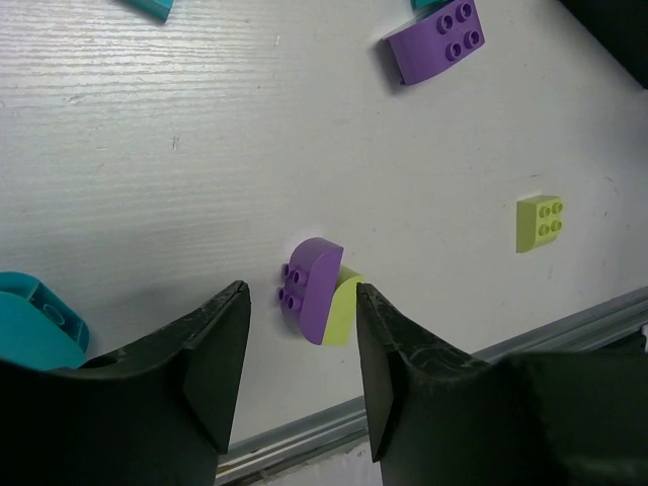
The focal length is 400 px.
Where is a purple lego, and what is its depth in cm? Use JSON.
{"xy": [432, 45], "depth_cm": 23.1}
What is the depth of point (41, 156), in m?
0.190
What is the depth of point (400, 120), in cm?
27.6
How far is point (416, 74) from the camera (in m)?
0.242
